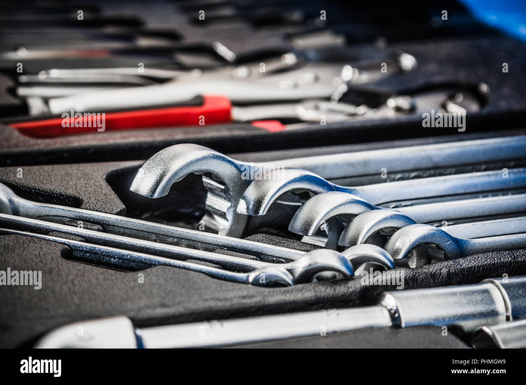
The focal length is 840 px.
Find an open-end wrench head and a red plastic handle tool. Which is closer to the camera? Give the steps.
Open-end wrench head: at (197, 164), depth ~ 33.5 cm
Red plastic handle tool: at (132, 119), depth ~ 42.7 cm
Depths: 33.5 < 42.7
Closer to the camera: open-end wrench head
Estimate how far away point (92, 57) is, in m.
0.522
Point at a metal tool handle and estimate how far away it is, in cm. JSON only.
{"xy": [183, 94], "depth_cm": 46.0}
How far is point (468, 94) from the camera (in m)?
0.490
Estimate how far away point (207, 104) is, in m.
0.447
